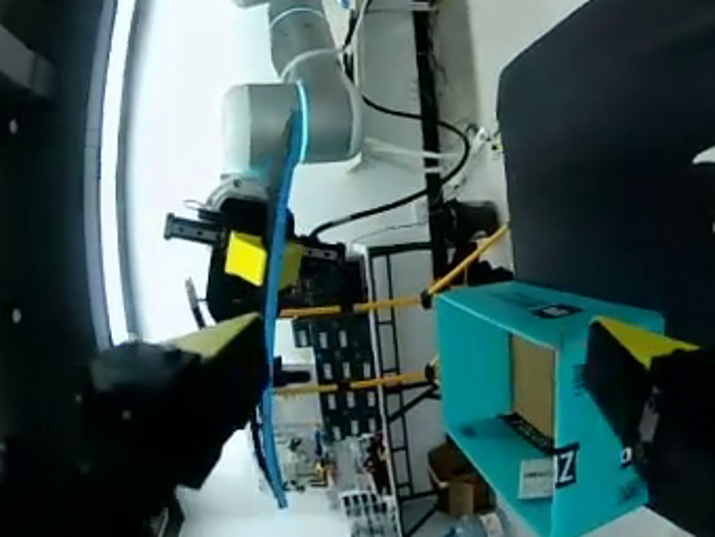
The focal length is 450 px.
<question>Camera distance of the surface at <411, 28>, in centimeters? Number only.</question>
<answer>320.8</answer>
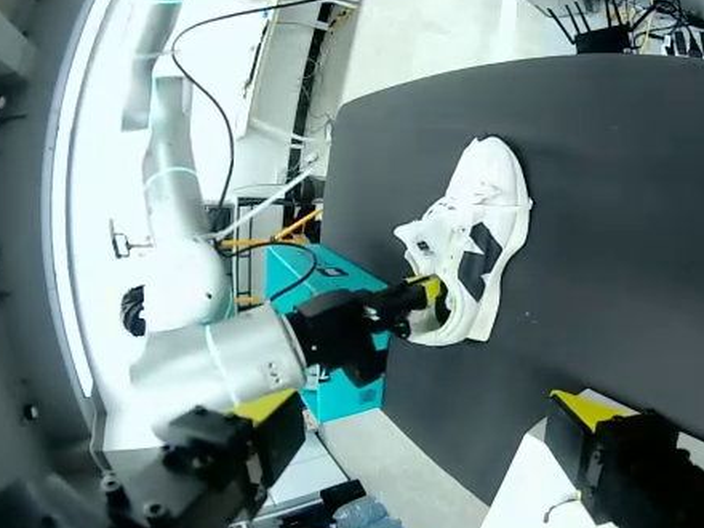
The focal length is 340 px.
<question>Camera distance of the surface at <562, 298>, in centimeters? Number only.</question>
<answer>34.1</answer>
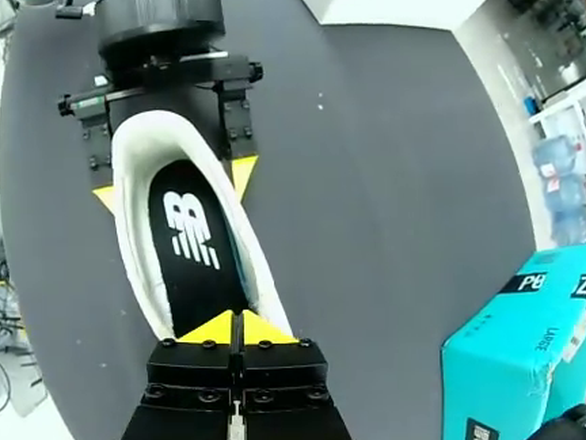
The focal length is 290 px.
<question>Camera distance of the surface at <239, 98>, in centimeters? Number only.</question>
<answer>19.3</answer>
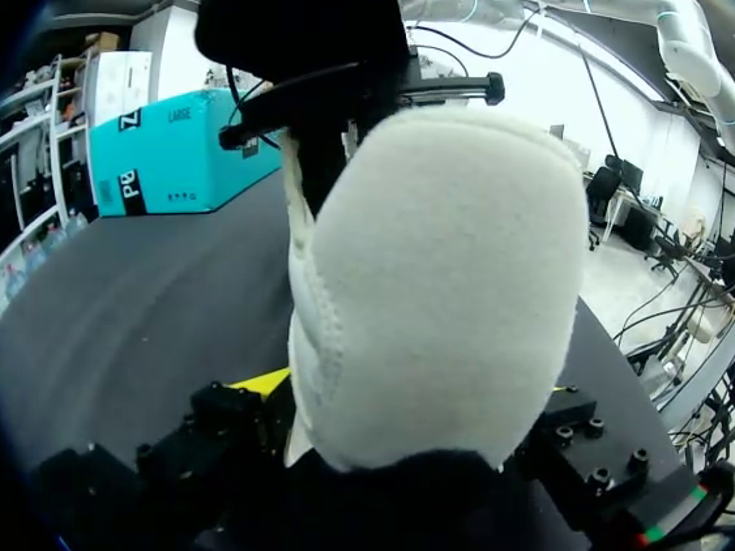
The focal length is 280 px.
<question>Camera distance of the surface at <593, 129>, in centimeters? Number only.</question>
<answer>223.1</answer>
